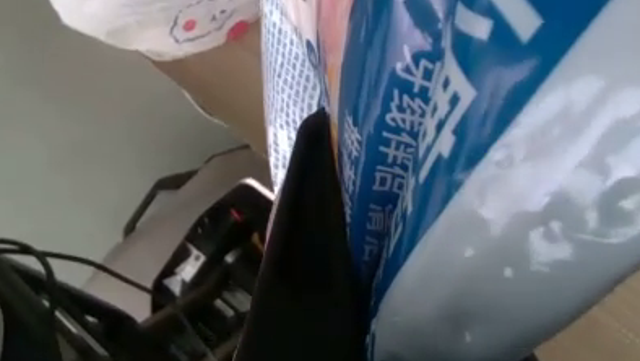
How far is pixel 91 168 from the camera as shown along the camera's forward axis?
4.166 ft

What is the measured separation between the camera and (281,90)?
0.138 meters

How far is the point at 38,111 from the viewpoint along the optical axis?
4.344 feet

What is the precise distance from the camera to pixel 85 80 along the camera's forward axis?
131.1 cm

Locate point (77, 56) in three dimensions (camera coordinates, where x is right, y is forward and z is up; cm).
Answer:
(-62.6, 133.1, 32.1)

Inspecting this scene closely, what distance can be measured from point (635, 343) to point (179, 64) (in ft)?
1.342

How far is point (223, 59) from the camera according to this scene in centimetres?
45.4

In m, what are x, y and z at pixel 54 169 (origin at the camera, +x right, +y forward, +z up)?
(-0.658, 1.288, 0.026)

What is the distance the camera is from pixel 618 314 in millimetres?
370

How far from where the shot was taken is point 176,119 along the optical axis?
1.240 meters

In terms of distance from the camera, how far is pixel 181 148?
1.226 meters

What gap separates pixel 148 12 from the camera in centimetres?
42.7

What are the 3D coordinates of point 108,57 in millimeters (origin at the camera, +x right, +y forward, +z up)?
(-536, 1308, 310)
